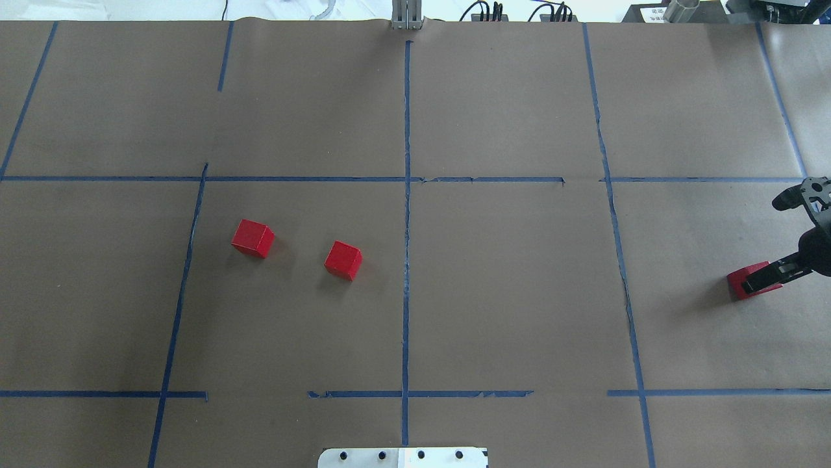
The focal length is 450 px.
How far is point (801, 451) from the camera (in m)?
0.732
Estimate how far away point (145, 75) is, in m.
0.982
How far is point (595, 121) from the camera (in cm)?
94.6
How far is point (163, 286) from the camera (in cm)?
81.9
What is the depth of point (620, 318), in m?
0.800
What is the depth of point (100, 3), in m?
1.192
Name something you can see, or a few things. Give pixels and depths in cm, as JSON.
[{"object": "aluminium frame post", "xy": [406, 14], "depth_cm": 99.3}, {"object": "steel cup", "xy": [677, 11], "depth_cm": 107.5}]
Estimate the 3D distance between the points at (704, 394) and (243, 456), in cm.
76.3
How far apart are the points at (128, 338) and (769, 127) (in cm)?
130.9
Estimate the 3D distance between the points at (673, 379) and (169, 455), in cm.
83.2
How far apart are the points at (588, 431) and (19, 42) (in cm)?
140.4
